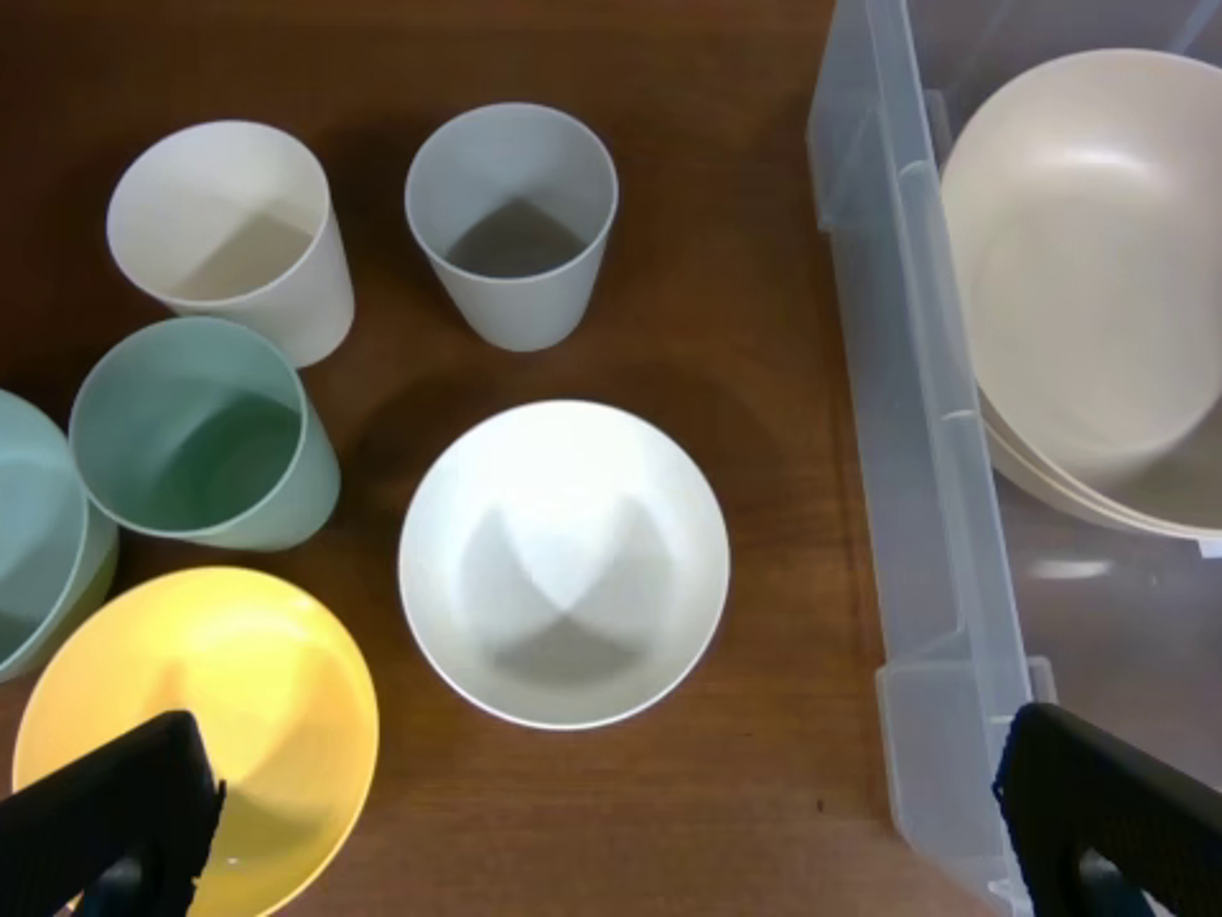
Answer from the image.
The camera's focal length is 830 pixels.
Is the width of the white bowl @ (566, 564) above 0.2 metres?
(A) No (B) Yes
(A) No

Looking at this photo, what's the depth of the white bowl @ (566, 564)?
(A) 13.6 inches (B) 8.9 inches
(A) 13.6 inches

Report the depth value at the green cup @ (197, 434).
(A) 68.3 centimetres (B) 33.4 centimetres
(B) 33.4 centimetres

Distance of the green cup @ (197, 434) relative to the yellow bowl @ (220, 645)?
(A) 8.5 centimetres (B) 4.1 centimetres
(A) 8.5 centimetres

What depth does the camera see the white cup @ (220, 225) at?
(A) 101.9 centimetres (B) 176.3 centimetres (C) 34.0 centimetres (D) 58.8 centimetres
(C) 34.0 centimetres

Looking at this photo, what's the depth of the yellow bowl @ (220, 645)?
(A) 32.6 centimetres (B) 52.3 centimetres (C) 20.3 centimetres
(A) 32.6 centimetres

